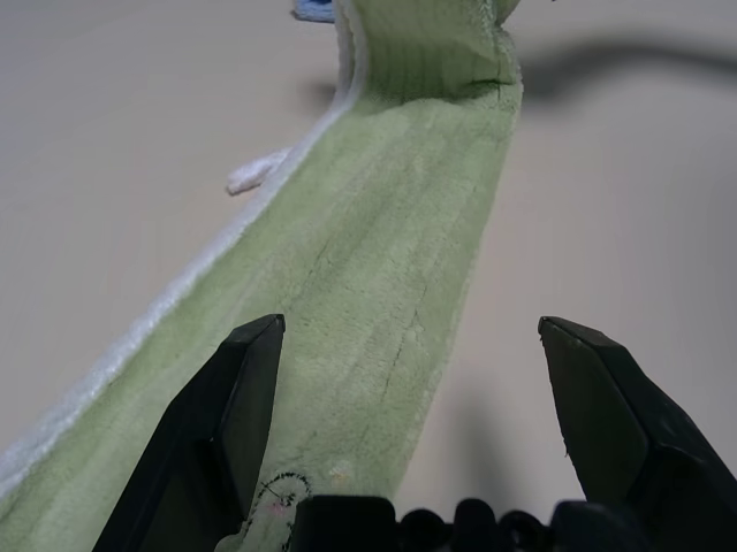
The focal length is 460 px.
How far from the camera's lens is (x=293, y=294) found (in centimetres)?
18.2

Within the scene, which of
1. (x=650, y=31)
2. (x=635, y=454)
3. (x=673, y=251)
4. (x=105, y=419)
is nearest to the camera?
(x=635, y=454)

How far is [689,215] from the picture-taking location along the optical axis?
233 mm

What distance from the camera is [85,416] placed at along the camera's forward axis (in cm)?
15.6

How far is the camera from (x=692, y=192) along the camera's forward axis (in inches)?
9.64

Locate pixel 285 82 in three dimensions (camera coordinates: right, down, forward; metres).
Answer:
(-0.063, -0.148, 0.336)

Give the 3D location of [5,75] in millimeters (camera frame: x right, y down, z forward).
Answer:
(-285, -162, 352)

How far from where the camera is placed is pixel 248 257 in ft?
0.66

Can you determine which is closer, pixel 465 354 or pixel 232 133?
pixel 465 354

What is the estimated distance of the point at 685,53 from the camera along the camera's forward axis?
0.36 m

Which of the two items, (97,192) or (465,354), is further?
(97,192)

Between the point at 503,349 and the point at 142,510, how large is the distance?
0.15 m

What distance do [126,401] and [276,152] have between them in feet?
0.55

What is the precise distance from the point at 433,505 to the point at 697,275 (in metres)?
0.16

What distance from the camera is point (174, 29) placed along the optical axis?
41.1cm

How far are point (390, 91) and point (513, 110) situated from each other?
0.265 ft

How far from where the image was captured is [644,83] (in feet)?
1.08
